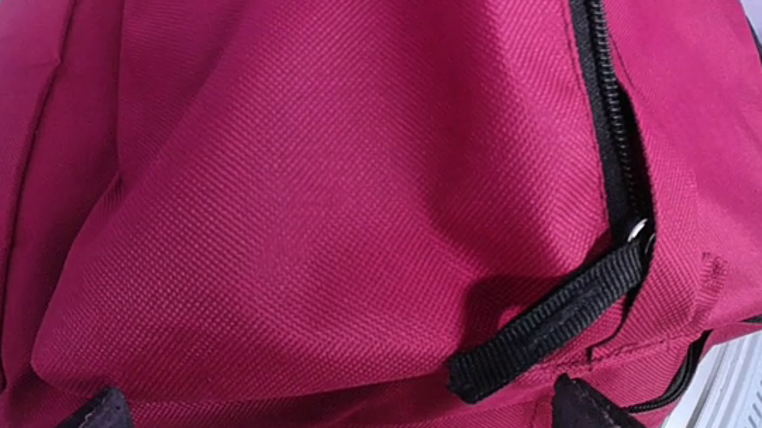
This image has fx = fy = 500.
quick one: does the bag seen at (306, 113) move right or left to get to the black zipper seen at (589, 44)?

right

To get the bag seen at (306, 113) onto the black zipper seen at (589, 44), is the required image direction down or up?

up

